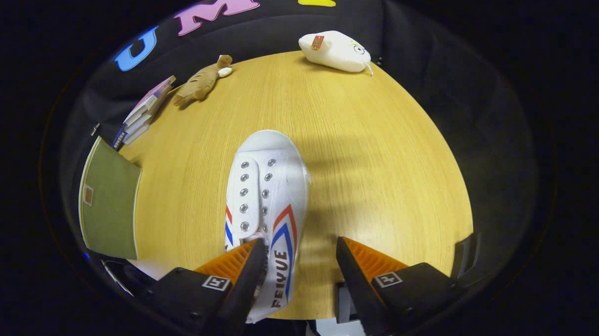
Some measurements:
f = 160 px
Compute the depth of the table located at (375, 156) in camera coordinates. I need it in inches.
~7.9 in
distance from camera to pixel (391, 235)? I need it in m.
~0.151 m
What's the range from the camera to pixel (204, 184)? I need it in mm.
~222 mm
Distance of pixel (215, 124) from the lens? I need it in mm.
~287 mm
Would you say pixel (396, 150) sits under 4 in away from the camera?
no
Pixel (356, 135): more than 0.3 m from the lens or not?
no
